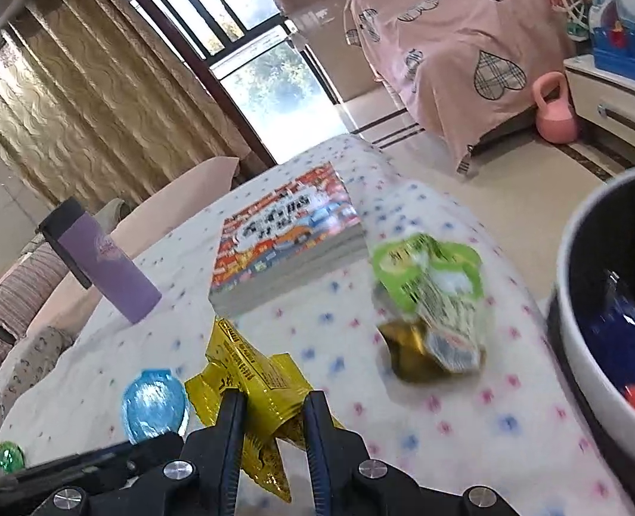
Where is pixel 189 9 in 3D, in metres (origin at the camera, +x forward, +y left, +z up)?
(2.933, 1.162, 2.571)

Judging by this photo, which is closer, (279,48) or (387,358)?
(387,358)

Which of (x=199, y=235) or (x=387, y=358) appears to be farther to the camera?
(x=199, y=235)

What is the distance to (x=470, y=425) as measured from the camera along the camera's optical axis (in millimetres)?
158

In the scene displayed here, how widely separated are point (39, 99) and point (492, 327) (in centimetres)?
287.3

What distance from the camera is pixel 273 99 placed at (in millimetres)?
3461

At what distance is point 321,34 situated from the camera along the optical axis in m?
2.998

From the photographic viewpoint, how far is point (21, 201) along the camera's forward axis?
2369mm

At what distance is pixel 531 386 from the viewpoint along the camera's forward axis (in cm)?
15.2

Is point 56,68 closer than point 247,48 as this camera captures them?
Yes

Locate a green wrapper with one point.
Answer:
(429, 301)

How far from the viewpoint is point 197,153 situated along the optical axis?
7.188 ft

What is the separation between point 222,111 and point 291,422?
7.621 feet

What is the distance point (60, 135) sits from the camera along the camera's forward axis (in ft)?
6.653

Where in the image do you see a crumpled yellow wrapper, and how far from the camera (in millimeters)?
(256, 379), 112 millimeters

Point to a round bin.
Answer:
(591, 391)

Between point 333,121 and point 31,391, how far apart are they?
3.010 m

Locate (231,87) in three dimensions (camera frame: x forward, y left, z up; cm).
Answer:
(337.0, 81.5, 175.4)

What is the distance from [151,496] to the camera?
5.7 cm

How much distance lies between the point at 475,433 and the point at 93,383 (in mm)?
446
